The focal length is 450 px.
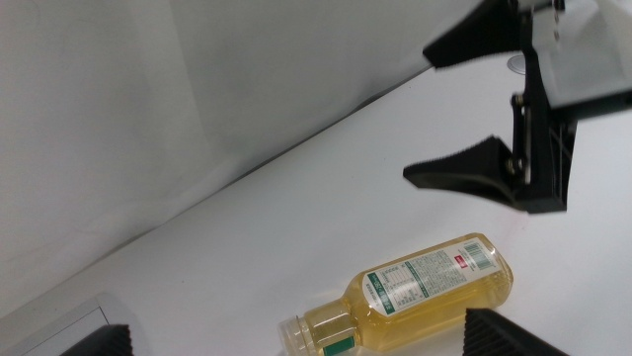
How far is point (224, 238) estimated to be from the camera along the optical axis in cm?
49.7

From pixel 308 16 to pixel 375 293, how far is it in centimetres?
30.1

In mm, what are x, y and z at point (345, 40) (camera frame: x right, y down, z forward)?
(30, -170, 543)

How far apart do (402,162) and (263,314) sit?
0.232m

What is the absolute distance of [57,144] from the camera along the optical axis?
14.88 inches

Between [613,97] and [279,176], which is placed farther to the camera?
[279,176]

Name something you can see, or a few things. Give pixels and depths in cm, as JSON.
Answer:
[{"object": "bottle", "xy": [420, 295], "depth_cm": 34.2}]

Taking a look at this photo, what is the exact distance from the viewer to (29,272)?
0.434 m

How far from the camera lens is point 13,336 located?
18.05 inches

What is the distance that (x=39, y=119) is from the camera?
355 millimetres

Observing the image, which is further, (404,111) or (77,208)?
(404,111)

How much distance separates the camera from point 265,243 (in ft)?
1.585

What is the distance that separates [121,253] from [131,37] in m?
0.254

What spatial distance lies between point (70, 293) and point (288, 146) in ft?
0.976

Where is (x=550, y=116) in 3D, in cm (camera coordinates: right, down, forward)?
(11.4, -3.2, 22.2)

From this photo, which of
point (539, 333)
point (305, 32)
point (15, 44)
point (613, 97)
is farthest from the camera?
point (305, 32)

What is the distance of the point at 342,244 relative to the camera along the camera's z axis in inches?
18.36

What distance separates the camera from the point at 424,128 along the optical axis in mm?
552
